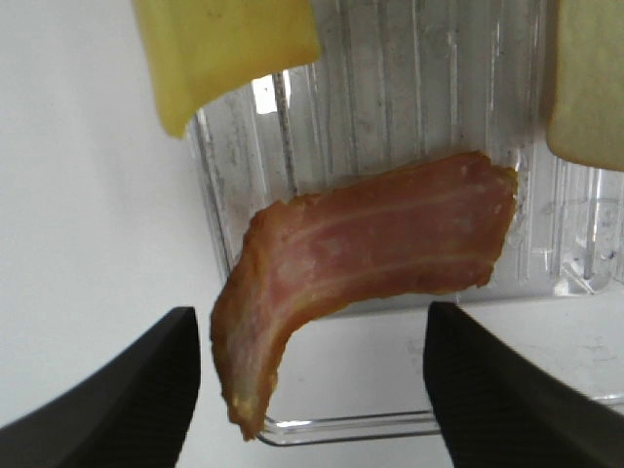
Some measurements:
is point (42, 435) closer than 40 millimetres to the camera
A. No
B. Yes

A

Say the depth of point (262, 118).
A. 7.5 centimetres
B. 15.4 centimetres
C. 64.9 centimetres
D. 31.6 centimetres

B

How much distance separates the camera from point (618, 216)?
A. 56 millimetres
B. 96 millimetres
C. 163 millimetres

C

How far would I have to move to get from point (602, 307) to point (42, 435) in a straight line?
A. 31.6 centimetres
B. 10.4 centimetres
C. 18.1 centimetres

C

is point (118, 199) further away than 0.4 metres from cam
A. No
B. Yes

A

